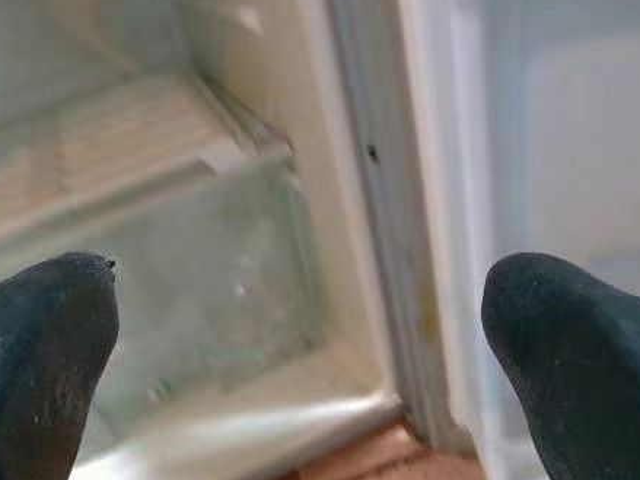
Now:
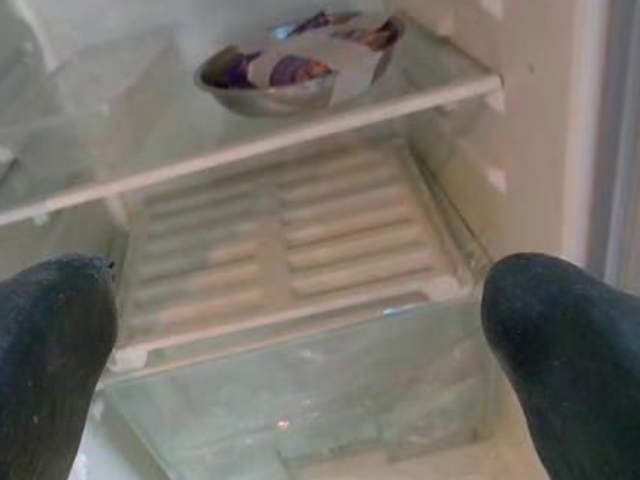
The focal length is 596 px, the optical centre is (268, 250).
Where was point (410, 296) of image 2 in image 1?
[192, 171]
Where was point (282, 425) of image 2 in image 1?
hidden
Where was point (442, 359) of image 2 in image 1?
[248, 251]
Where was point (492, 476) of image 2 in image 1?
[329, 378]
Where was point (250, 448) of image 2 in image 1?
hidden
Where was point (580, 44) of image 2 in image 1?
out of view
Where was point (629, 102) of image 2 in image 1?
out of view
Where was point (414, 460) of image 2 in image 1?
[250, 384]
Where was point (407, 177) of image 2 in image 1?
[189, 84]
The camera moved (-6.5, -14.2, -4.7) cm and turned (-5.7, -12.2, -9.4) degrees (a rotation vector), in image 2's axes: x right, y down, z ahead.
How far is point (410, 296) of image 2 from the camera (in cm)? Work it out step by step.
Same point in image 1: (192, 171)
Lens distortion: small
With the camera's turn undone = (192, 171) rotated by (5.7, 12.2, 9.4) degrees = (338, 109)
Shift in y = 109 - 296 = -187 px
Pixels from centre = 109 - 250 = -141 px
Depth = (focal length * move down - pixels from centre * move ahead) / shift = (596 * (-14.2) - (-141) * (-4.7)) / (-187) = (-8463.2 - 662.7) / (-187) = -9125.9 / (-187) = 48.8 cm
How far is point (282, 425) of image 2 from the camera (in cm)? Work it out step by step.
Same point in image 1: hidden, so can't triangulate
Depth by eye: about 58.2 cm
